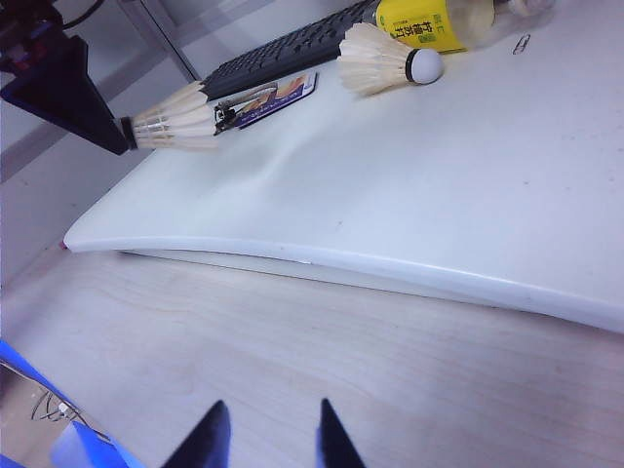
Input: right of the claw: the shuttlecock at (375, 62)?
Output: yes
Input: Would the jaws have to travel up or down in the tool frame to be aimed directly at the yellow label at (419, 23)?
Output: You'd move up.
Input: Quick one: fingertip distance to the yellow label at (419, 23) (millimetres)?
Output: It's 374 millimetres.
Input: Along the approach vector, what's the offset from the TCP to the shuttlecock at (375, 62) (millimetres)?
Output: Approx. 340 millimetres.
